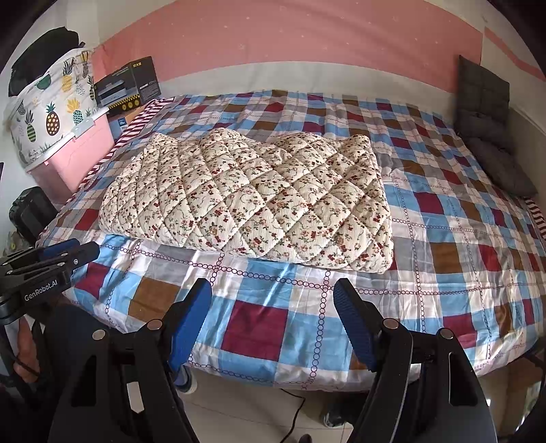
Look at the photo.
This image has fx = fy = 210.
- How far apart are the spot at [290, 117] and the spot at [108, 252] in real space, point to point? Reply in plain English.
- Straight-line distance, the spot at [290, 117] to the spot at [108, 252]: 25.8 inches.
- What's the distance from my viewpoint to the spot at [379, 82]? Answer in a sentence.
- Seen from the camera, the spot at [379, 82] lies at a depth of 26.5 inches.
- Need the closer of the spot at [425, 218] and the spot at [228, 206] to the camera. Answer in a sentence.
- Depth-wise, of the spot at [425, 218] and the spot at [228, 206], the nearer is the spot at [228, 206].
